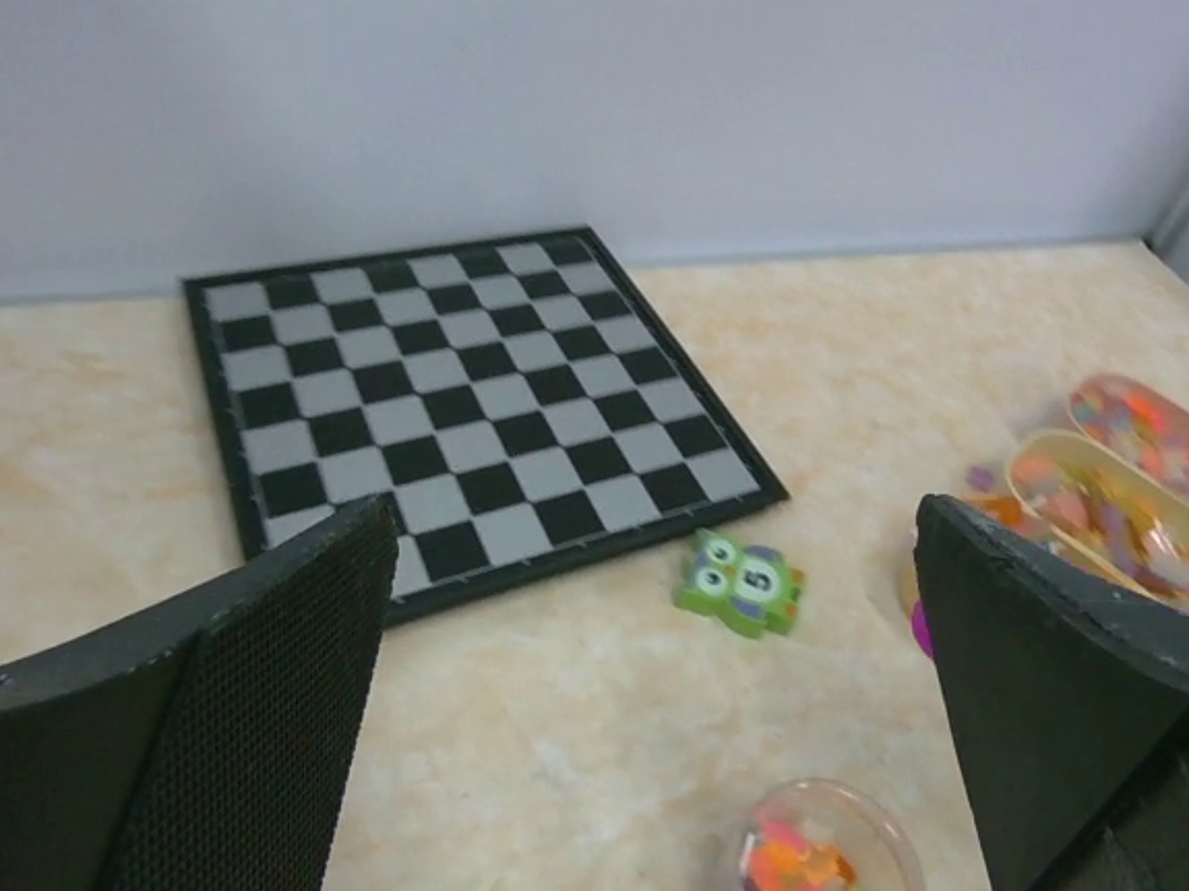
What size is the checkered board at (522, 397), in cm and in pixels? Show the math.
Physical span ≈ 31.0 cm
Edges: (226, 467), (687, 359)
Span in pixels = √((687 - 226)² + (467 - 359)²) = 473 px
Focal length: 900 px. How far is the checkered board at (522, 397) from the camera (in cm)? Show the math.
Depth = focal length · physical span / span in pixels = 900 · 31.0 / 473 = 59.0 cm
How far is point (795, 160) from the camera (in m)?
0.771
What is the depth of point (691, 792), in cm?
44.5
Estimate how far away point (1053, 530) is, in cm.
55.4
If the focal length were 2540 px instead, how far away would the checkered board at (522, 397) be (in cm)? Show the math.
Depth = focal length · physical span / span in pixels = 2540 · 31.0 / 473 = 166.5 cm
